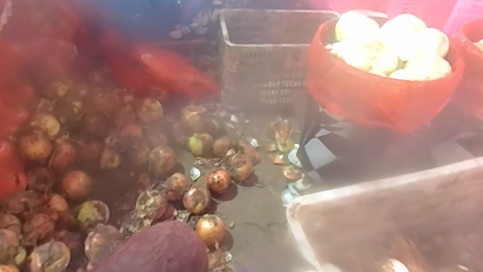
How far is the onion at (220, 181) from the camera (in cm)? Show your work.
Edges: (206, 181), (231, 181)
Real size ≈ 7.5 cm
Size in pixels = 231 − 206 = 25 px
Focal length ≈ 320 px
Distance = focal length × real size / size in pixels = 320 × 7.5 / 25 = 96.0 cm
